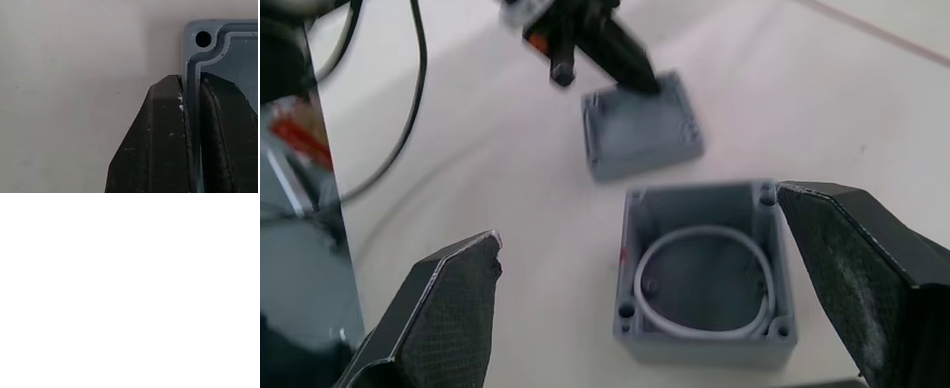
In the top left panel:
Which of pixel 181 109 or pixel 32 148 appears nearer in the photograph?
pixel 181 109

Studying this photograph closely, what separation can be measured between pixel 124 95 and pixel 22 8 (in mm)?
38

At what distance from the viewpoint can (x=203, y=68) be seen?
9.6 cm

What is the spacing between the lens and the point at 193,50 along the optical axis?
0.277ft

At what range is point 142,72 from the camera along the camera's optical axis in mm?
103

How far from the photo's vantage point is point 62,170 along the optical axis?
0.357 feet

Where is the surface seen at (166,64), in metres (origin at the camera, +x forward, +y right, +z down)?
(0.103, 0.011, -0.009)

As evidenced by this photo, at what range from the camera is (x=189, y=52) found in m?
0.085

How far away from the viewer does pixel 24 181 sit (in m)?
0.110

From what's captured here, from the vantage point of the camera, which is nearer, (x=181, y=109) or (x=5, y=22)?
(x=181, y=109)

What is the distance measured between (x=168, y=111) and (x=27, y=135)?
50mm

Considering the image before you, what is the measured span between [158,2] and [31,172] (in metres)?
0.062

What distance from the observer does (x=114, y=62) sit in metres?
0.103

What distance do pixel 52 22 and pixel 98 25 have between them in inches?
0.51

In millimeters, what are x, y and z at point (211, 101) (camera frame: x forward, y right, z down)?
(79, 18, 1)

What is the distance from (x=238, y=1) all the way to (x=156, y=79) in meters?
0.033

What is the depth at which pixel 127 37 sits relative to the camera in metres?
0.102

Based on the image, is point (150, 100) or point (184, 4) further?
point (184, 4)

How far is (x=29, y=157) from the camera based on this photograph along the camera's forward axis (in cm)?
10.8

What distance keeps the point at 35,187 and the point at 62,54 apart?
4.0 cm

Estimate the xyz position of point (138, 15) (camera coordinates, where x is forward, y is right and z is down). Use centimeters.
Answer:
(10.0, 0.3, -2.3)
